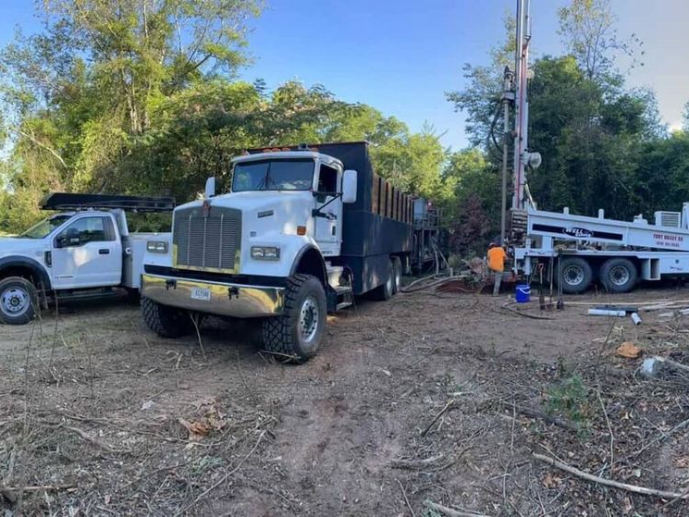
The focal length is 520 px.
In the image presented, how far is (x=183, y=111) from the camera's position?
15.1 m

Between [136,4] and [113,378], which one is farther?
[136,4]

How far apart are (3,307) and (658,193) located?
18.5 metres

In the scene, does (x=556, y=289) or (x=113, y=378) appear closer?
(x=113, y=378)

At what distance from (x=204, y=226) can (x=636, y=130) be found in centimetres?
1708

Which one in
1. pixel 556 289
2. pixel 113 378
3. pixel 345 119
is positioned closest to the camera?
pixel 113 378

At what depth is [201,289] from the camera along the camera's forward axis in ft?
19.0

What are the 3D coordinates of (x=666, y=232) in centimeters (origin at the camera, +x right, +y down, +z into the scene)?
(762, -62, 1152)

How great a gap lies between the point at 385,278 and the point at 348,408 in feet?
18.7

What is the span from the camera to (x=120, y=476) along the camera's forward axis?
3.54m

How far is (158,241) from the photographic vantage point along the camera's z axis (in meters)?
6.55

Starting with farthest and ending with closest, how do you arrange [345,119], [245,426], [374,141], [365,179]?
[374,141] → [345,119] → [365,179] → [245,426]

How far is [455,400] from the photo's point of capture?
435cm

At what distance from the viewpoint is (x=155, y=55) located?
1978 cm

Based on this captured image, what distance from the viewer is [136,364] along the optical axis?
19.4 feet

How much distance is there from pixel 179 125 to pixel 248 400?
11785mm

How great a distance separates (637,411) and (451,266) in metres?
11.3

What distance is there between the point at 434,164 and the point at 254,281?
39.9 m

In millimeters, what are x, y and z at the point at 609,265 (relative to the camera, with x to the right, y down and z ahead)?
(6133, 170, 11447)

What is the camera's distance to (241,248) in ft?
19.1

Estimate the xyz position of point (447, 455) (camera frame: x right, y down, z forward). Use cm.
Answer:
(72, 138, 359)

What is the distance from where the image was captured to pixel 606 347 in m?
5.54

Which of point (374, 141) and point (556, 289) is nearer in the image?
point (556, 289)
